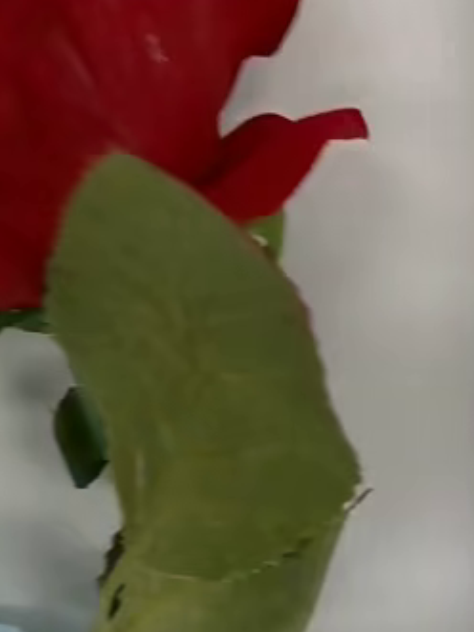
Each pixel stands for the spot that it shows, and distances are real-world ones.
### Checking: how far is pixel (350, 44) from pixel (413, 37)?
Just about 11 mm.

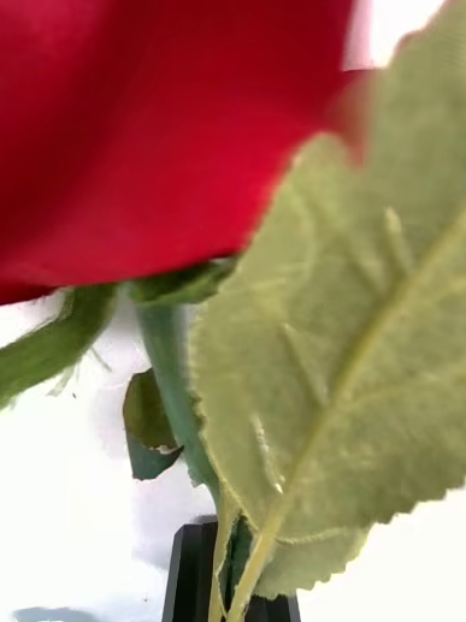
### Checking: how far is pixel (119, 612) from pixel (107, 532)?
Just about 21 mm.

